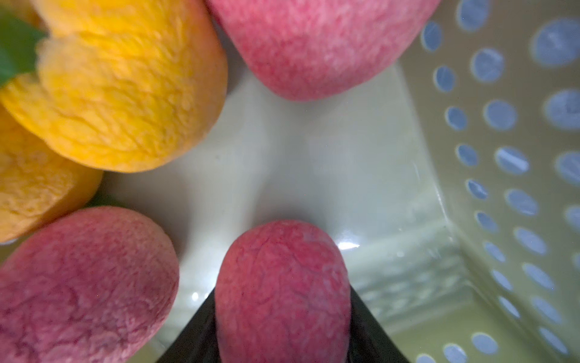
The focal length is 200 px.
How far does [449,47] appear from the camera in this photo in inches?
2.67

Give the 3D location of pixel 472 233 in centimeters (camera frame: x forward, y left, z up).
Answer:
(9.7, -9.1, -2.5)

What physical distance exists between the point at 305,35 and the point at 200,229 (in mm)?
98

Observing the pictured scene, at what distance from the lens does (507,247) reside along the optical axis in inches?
3.25

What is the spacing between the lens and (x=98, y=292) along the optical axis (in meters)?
0.068

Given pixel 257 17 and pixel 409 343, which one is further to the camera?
pixel 409 343

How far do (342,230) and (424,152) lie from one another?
54mm

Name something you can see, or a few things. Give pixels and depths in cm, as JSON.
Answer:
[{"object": "red peach", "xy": [282, 283], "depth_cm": 6.8}, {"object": "pale green basket", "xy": [470, 220], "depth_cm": 9.5}]

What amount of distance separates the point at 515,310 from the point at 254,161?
136 mm

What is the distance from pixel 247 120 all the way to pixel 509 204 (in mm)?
107

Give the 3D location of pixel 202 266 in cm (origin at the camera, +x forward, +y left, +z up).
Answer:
(11.4, 4.5, -4.7)

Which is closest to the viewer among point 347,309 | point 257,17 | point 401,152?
point 257,17

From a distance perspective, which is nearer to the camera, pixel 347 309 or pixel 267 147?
pixel 347 309

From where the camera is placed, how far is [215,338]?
76mm

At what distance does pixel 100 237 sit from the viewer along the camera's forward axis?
0.074 m

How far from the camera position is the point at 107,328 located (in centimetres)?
6.8

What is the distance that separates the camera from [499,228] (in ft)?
0.269

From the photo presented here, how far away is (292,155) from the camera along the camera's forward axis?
10.1 centimetres
